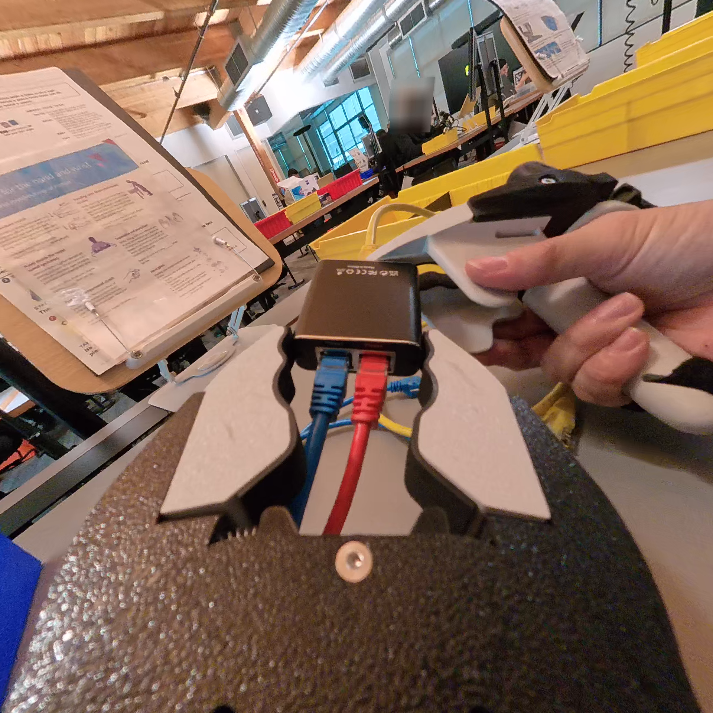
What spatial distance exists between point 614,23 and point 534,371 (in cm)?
752.5

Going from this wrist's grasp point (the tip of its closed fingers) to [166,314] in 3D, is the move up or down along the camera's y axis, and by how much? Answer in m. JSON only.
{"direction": "up", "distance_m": 0.045}

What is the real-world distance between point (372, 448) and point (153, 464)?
7.01 inches

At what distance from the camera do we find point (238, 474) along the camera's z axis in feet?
0.219

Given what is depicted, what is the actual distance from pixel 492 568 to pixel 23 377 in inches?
35.47

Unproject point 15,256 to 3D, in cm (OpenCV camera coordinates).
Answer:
(-40.1, -11.7, 35.1)

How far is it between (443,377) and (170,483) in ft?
0.254

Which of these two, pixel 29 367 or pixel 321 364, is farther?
pixel 29 367

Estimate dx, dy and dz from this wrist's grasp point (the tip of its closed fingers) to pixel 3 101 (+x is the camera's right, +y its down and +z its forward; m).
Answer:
(-0.484, -0.338, 0.267)

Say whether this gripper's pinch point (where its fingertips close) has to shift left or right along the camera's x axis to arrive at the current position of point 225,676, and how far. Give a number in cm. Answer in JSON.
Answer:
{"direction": "left", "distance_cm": 1.6}

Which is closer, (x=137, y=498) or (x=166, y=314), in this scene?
(x=137, y=498)

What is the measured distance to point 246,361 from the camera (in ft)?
0.338

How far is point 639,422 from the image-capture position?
0.540 ft

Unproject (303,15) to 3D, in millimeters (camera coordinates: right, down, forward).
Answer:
(-649, -4205, 3692)

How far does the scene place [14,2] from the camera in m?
2.645

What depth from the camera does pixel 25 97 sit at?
425mm

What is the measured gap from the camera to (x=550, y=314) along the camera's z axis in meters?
0.150

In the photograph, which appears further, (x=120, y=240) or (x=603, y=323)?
(x=120, y=240)

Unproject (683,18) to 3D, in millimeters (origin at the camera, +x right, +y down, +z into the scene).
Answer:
(3799, -3920, 3472)

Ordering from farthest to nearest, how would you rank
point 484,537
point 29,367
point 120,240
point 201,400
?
point 29,367 > point 120,240 > point 201,400 > point 484,537

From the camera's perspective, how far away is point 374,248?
0.643ft

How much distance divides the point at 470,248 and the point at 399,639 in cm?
14.5

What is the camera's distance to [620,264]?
122 mm

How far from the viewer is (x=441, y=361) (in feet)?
0.338

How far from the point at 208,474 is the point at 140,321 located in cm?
40.2

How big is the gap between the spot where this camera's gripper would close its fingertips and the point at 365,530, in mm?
122

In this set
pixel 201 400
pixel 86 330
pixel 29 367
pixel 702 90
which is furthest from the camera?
pixel 29 367
